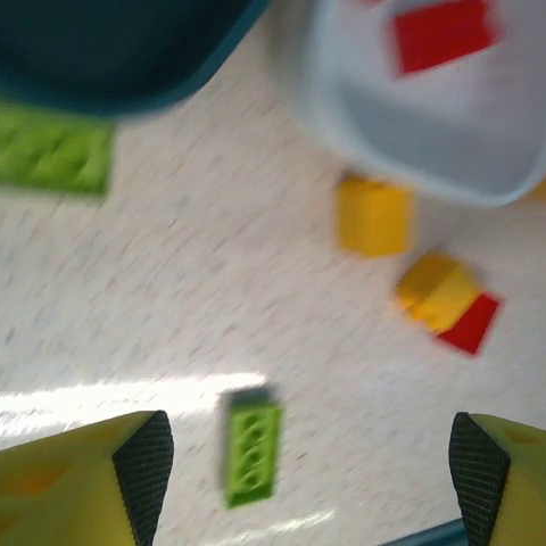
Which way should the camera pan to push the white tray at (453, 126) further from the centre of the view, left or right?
Left.

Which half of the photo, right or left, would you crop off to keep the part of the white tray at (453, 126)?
Left.

